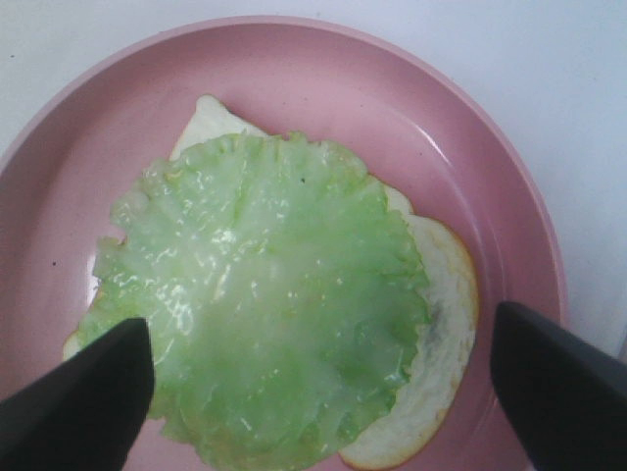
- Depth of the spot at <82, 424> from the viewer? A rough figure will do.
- 3 inches
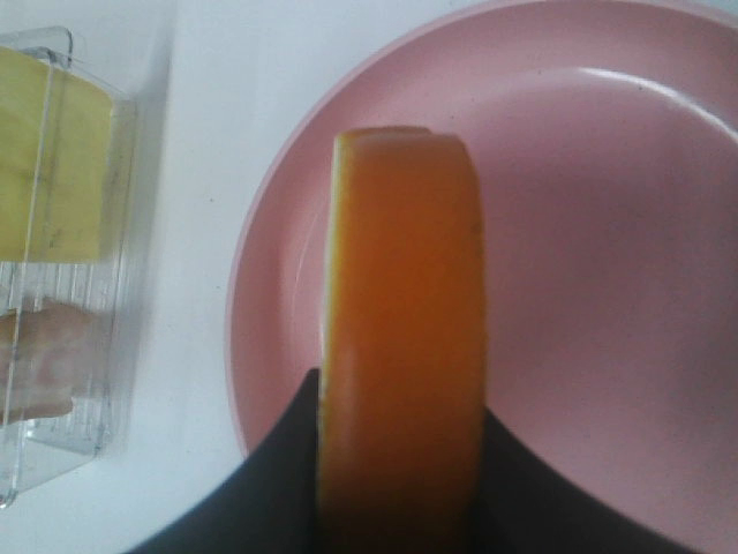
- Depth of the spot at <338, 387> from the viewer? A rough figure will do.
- 3 inches
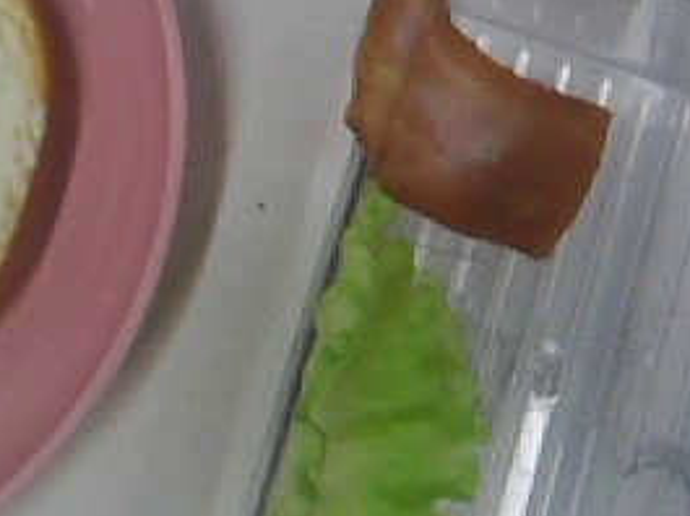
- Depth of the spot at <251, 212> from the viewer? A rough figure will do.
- 12 inches
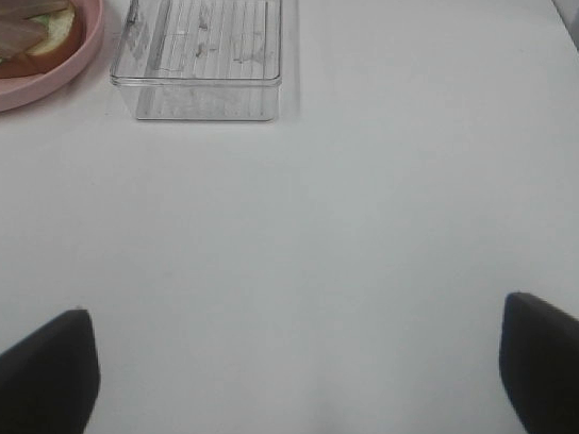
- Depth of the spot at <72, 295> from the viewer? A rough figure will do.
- 14 inches
